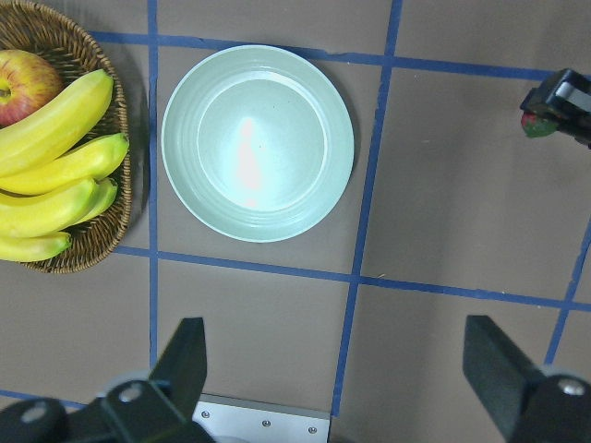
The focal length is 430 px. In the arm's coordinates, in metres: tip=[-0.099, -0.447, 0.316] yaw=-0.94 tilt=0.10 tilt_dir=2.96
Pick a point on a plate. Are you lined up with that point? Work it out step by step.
Plate: at (257, 131)
Spot straight below the gripper: (340, 180)
Gap right in the image: about -0.087 m
Gap up in the image: about 0.049 m
Image right, in the arm's axes = (cos(yaw), sin(yaw)) = (cos(-0.94), sin(-0.94)) = (0.590, -0.808)
Image up, in the arm's axes = (-sin(yaw), cos(yaw)) = (0.808, 0.590)
Move = gap right * image right + gap up * image up = -0.087 * (0.590, -0.808) + 0.049 * (0.808, 0.590) = (-0.012, 0.099) m
Target = tip + move = (-0.099, -0.447) + (-0.012, 0.099) = (-0.111, -0.348) m
Length of the move = sqrt((-0.012)^2 + 0.099^2) = 0.100 m
Lined up (within 0.02 m)? 0.100 >= 0.02, so no
